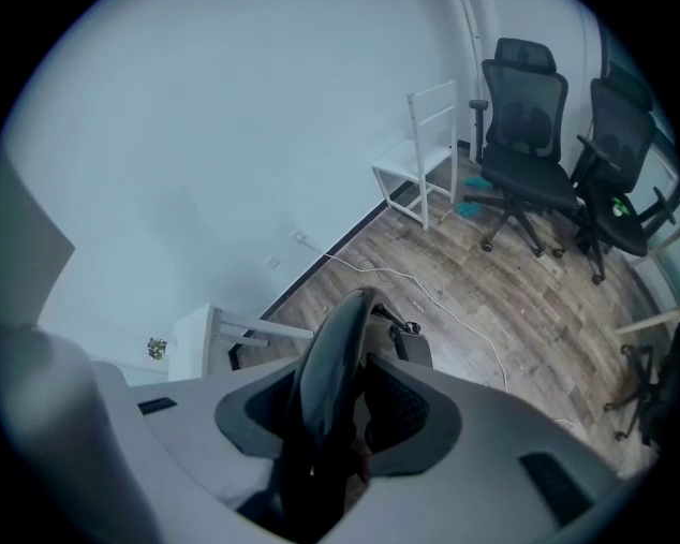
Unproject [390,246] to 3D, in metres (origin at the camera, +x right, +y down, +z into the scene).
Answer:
(0.375, -0.191, 1.151)

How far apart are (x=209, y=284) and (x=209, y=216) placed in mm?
472

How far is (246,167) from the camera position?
64.8cm

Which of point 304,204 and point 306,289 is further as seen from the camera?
point 306,289

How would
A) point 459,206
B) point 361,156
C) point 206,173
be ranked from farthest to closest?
point 459,206, point 361,156, point 206,173

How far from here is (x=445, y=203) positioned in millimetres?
1090

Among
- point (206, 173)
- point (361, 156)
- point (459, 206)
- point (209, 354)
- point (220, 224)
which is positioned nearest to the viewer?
point (209, 354)

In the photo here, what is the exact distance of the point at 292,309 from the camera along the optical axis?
1.31 meters

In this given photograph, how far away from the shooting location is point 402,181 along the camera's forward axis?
4.009 feet

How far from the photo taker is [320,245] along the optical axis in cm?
121.4

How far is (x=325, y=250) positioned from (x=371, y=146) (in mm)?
817

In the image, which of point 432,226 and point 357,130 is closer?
point 357,130

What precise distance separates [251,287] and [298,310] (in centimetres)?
41.5

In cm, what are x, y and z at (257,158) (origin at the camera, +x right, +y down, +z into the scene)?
(-39.9, -55.6, 64.8)

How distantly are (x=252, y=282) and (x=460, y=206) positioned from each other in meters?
1.63

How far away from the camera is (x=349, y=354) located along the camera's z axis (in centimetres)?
7.3

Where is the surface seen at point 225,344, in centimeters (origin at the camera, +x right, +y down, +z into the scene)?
(-112.0, 70.6, 130.5)

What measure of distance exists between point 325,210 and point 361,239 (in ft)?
1.30

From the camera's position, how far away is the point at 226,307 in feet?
3.55

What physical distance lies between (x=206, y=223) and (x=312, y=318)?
928 millimetres

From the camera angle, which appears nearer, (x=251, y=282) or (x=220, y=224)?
(x=220, y=224)

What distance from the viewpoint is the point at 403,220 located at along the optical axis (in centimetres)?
119.3

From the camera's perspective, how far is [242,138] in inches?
21.83
